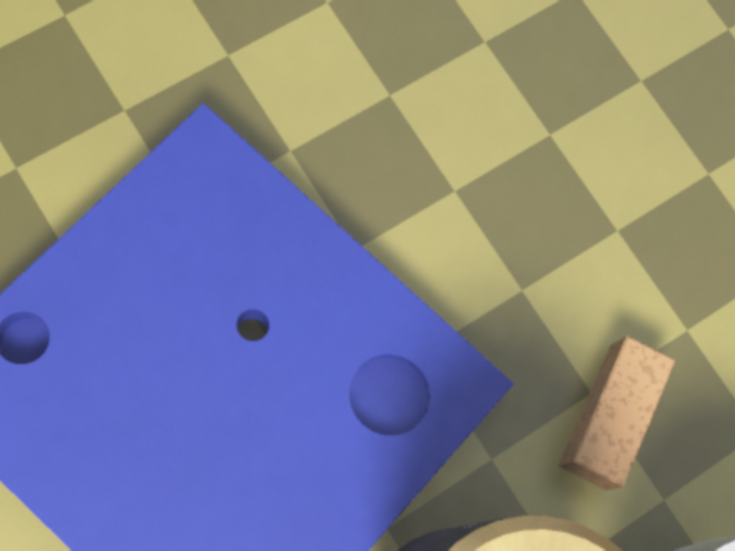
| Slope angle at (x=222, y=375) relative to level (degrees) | 0 |
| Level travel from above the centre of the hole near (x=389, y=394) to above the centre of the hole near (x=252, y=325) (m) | 0.06 |
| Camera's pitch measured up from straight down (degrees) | 17 |
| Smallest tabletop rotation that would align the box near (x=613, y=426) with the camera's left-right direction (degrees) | 64 |
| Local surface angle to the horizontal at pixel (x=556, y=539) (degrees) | 2 |
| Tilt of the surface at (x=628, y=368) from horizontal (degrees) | 0 |
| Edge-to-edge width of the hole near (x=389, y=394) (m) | 0.03 |
